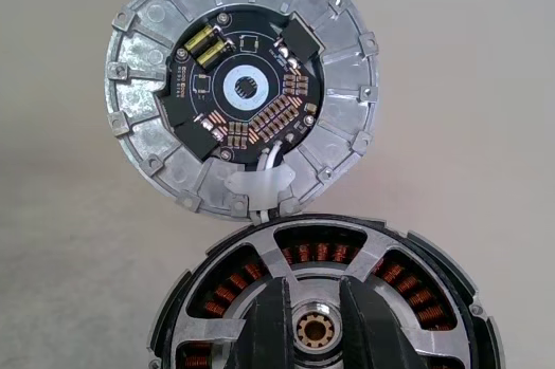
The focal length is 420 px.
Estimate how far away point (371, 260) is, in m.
0.104
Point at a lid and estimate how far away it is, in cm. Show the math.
Pixel: (244, 77)
Endpoints: (106, 99), (377, 99)
Apparent size = 377 - 106 = 271 px
True size ≈ 7.9 cm
Depth = focal length * true size / apparent size = 420 * 7.9 / 271 = 12.2 cm
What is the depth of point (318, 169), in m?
0.123
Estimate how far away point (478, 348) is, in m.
0.098
